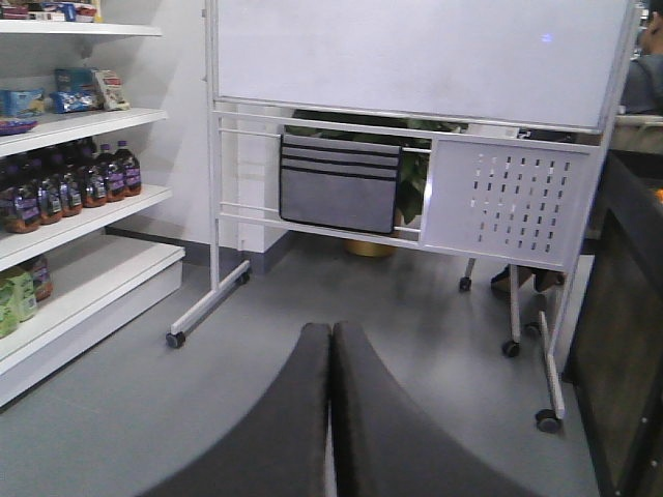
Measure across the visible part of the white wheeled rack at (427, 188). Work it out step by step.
Physical size ≈ 120.8 cm
Edge pixels: (209, 148), (587, 218)
Size in the image = √((587 - 209)² + (218 - 148)²) = 384 px
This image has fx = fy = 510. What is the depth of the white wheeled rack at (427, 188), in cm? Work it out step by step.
Distance = focal length × physical size / size in the image = 510 × 120.8 / 384 = 160.4 cm
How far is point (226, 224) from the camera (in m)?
2.269
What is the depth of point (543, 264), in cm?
156.3
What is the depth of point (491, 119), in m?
1.476
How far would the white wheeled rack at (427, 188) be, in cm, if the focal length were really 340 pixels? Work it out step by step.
Distance = focal length × physical size / size in the image = 340 × 120.8 / 384 = 107.0 cm
